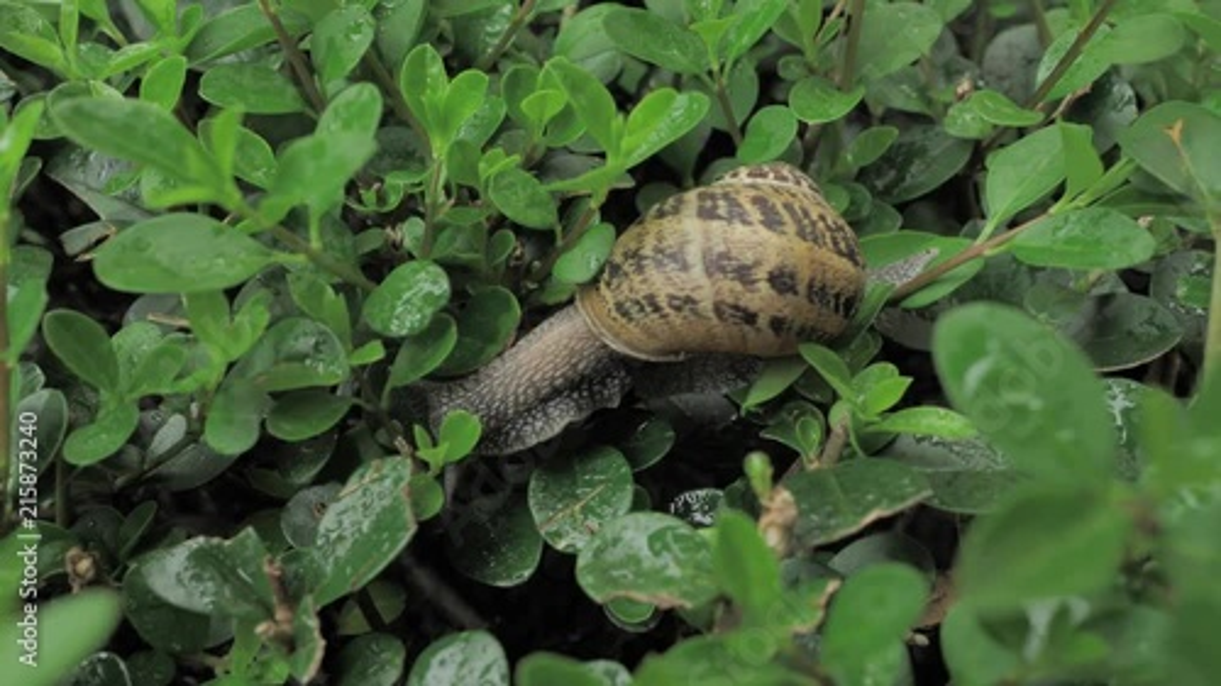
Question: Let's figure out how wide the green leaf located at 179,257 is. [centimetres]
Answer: About 0.9 cm

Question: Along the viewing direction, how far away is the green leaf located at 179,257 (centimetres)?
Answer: About 25.0 cm

